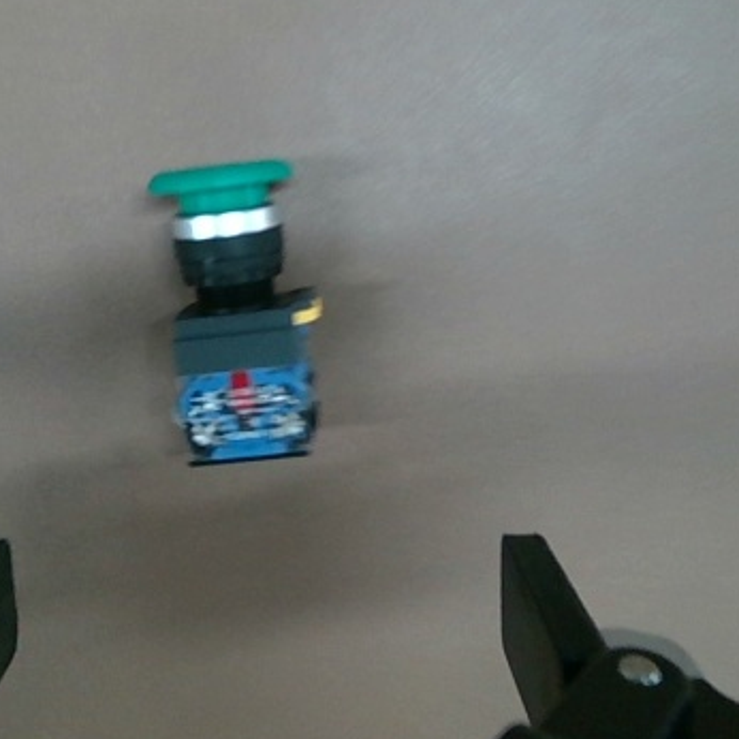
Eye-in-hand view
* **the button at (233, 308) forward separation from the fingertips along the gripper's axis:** 5.8 centimetres
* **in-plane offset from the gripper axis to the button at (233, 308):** Left by 0.9 centimetres, up by 3.8 centimetres
